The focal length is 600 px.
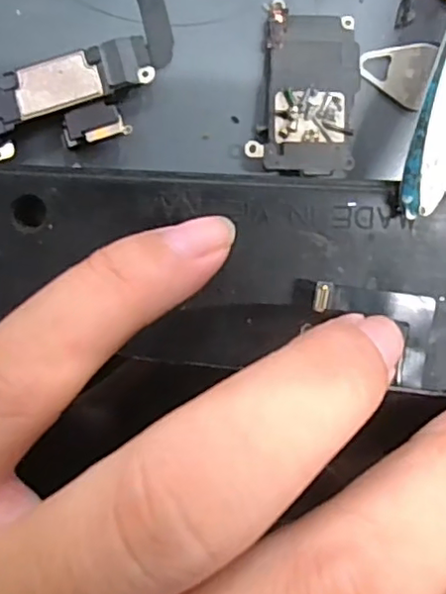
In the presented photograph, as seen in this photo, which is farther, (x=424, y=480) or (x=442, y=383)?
(x=442, y=383)

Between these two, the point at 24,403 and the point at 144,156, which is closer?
the point at 24,403

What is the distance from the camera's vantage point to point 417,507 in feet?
0.304

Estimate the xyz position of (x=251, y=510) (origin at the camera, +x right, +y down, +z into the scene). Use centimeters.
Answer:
(0.3, 2.6, 7.6)

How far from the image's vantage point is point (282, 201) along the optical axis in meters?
0.119

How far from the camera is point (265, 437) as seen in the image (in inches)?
3.09

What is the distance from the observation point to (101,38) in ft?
0.418

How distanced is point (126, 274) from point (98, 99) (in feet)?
0.162

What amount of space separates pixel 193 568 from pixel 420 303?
0.074 metres

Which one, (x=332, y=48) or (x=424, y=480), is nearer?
(x=424, y=480)

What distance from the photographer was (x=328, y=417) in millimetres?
85

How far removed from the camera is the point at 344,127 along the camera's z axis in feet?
0.422

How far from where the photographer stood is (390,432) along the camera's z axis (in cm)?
11.0

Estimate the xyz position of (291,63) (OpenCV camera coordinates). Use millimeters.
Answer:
(15, -50, 127)

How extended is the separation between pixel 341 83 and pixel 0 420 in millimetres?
96

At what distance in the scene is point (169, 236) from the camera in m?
0.105

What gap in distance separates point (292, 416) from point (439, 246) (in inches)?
2.32

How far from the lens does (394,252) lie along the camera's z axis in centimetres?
12.2

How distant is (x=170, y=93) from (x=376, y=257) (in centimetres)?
5.7

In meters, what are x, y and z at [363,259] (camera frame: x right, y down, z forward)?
(0.028, -0.008, 0.122)
